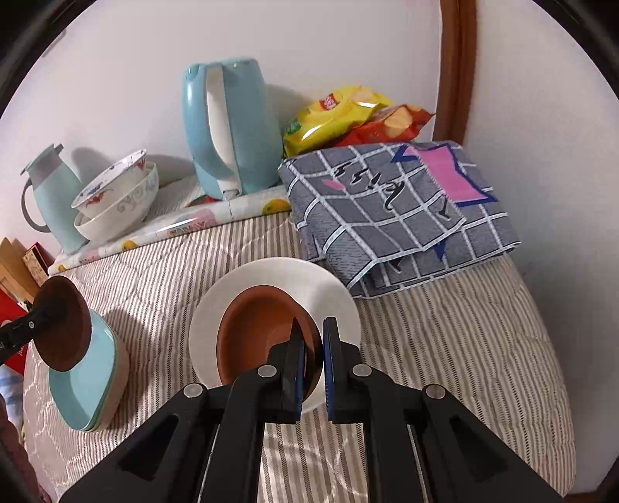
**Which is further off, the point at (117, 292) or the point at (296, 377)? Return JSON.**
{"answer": "point at (117, 292)"}

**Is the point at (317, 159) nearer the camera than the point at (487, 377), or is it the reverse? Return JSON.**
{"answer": "point at (487, 377)"}

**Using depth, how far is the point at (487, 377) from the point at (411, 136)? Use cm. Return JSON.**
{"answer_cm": 28.3}

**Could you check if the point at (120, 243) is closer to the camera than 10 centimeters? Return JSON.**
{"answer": false}

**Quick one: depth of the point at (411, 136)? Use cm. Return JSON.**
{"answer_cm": 25.0}

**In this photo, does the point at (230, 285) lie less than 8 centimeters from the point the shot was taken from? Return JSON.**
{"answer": false}

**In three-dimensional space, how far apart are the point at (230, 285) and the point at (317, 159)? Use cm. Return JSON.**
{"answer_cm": 17.3}

